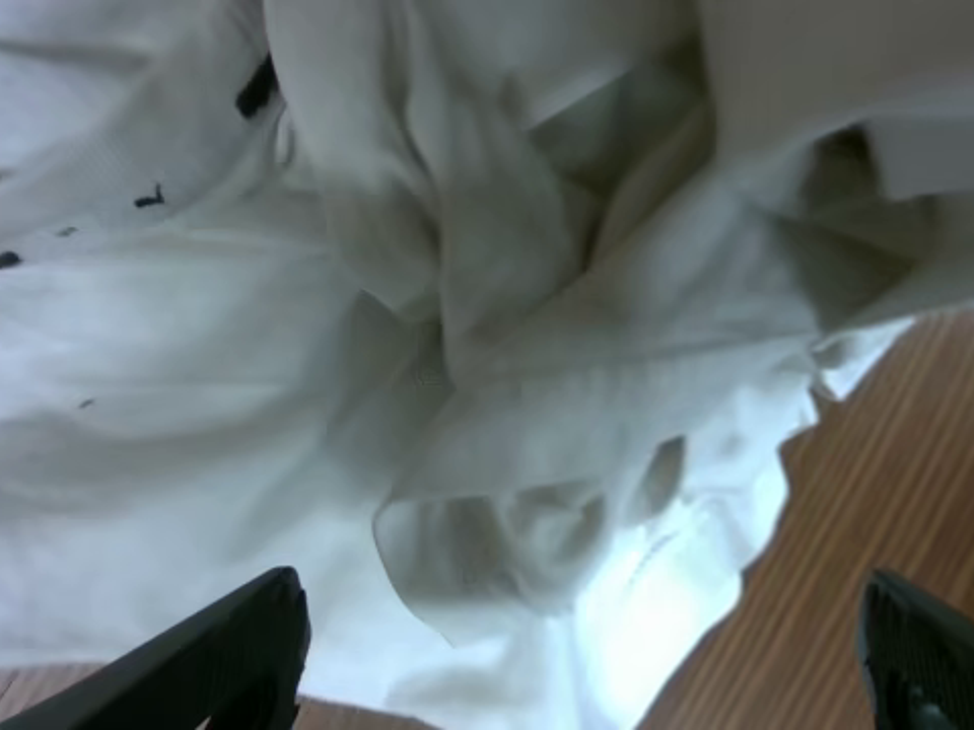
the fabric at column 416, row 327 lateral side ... Left
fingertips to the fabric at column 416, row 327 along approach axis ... 0.066 meters
